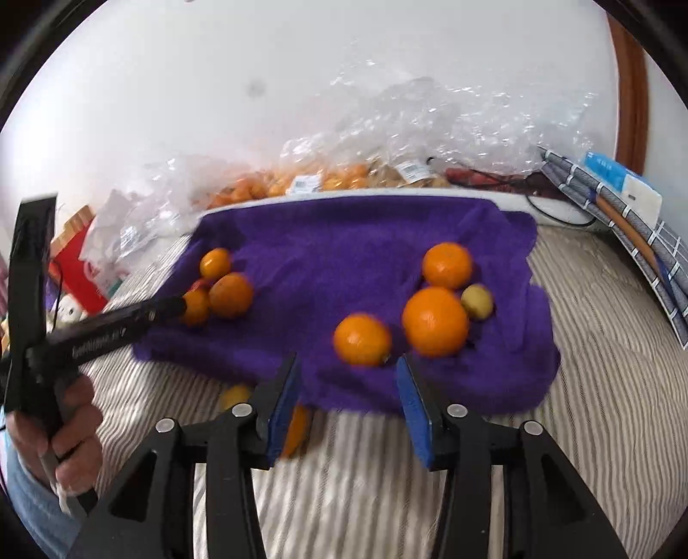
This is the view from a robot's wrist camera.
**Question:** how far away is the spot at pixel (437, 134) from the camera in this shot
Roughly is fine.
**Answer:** Its depth is about 32 cm.

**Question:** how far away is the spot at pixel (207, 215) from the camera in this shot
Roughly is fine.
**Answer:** Its depth is about 29 cm.

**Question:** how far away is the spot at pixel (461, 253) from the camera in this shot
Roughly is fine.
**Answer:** Its depth is about 19 cm.

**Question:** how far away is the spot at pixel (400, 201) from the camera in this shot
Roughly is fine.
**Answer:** Its depth is about 27 cm.

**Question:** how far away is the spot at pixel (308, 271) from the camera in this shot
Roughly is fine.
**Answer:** Its depth is about 25 cm.

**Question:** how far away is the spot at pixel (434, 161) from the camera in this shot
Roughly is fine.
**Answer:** Its depth is about 32 cm.

